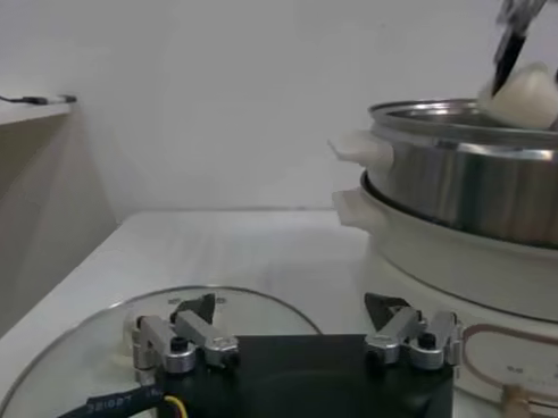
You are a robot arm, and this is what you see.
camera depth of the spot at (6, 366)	349 millimetres.
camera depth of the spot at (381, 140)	318 millimetres.
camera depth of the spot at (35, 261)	778 millimetres.
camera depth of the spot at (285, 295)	456 millimetres.
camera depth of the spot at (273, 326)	393 millimetres.
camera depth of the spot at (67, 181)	716 millimetres.
